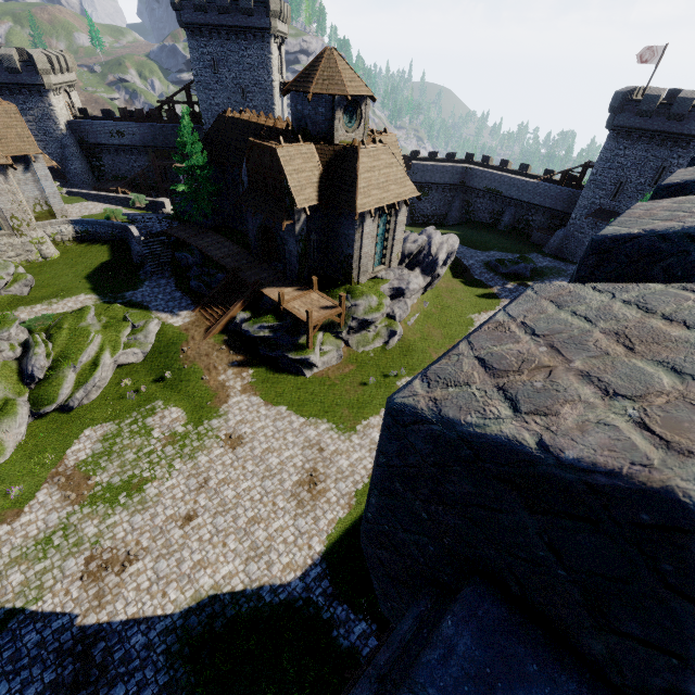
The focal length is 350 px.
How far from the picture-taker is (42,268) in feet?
99.9

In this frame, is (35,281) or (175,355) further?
(35,281)

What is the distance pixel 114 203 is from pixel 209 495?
39.7 m

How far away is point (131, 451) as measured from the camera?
1947cm

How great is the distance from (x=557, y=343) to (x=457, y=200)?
59.7m

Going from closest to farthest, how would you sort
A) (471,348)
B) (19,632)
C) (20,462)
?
(471,348) < (19,632) < (20,462)

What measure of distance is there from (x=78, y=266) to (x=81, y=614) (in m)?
28.2

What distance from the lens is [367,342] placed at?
2659cm

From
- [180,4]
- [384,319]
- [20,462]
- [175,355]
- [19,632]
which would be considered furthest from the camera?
[180,4]

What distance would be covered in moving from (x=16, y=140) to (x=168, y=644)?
3896 cm

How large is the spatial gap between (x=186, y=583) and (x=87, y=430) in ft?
37.1

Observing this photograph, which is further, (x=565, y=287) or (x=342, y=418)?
(x=342, y=418)

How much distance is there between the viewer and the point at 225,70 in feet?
137

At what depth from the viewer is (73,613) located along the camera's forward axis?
13.8m

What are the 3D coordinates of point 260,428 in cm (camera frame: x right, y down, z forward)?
(-531, 491, 2111)

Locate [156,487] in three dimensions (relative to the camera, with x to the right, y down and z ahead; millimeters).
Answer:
(-9855, 7216, 17969)

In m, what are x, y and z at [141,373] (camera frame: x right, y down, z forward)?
(-13.99, 1.73, 23.62)

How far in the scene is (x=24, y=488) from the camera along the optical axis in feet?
57.0

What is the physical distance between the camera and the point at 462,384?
1.21 metres

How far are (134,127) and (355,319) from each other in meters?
45.3

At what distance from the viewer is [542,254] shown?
4434 centimetres

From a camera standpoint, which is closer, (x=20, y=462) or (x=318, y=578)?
(x=318, y=578)

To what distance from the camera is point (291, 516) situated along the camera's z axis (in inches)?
677
